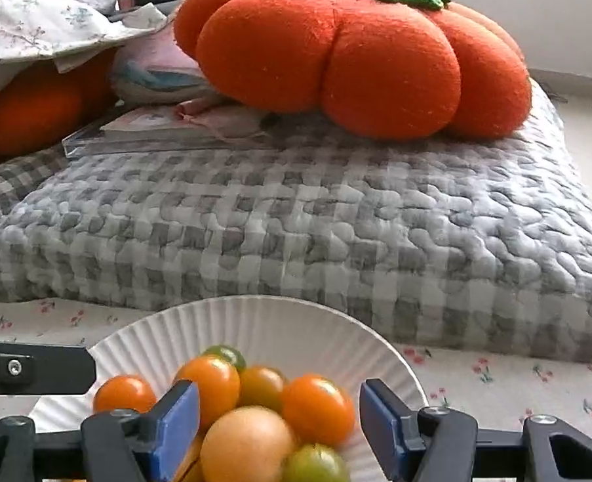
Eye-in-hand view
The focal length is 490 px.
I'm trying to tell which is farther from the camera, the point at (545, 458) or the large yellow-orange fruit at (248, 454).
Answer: the large yellow-orange fruit at (248, 454)
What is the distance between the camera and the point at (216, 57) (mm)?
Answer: 393mm
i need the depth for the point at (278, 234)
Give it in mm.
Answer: 332mm
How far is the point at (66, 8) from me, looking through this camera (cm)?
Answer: 54.9cm
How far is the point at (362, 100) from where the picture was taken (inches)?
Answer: 14.5in
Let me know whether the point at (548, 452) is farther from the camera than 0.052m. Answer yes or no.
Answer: yes
